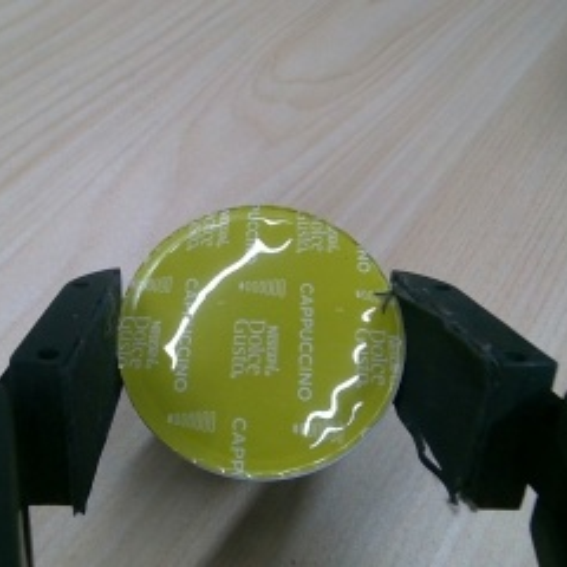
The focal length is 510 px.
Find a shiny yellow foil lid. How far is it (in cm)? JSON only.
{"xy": [263, 334], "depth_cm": 8.1}
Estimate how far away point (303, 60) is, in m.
0.20
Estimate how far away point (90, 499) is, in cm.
11.6
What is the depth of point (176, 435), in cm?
7.7
